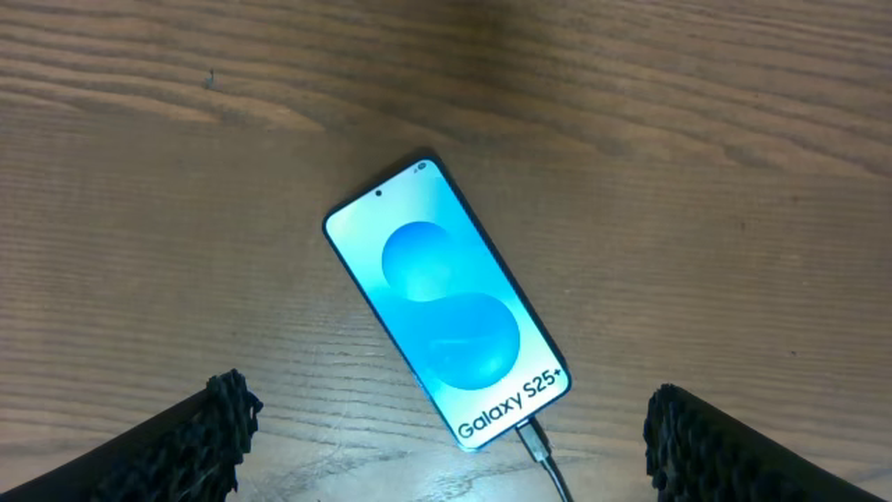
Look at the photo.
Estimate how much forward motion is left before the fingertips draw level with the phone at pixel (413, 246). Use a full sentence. Moving straight along its axis, the tool tip reaches the level of the phone at pixel (413, 246) after 15.6 cm.
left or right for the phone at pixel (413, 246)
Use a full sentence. To reach the phone at pixel (413, 246), the hand has to go left.
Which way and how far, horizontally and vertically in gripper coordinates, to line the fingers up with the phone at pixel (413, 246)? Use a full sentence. To line the gripper up with the phone at pixel (413, 246) in its own frame, it should move 2.0 cm to the left and 3.5 cm down.
